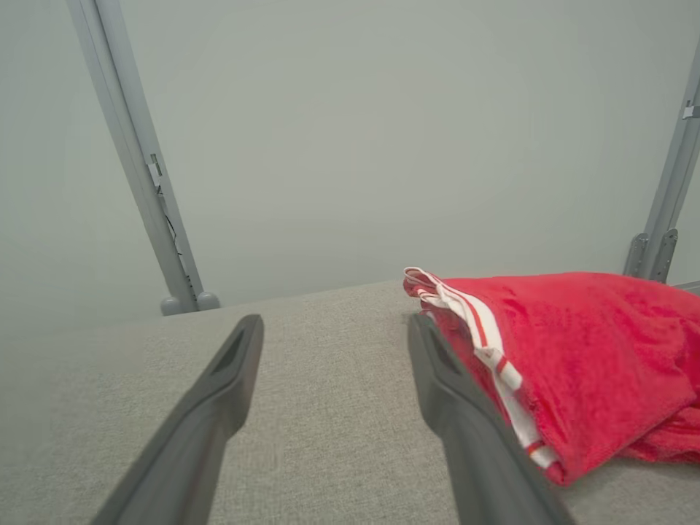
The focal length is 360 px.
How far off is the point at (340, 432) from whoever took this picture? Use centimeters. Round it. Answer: About 22cm
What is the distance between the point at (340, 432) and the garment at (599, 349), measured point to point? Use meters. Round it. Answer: About 0.16m
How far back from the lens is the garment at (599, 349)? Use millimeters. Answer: About 210mm
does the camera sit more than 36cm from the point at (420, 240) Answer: Yes
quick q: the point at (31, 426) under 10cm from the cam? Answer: No
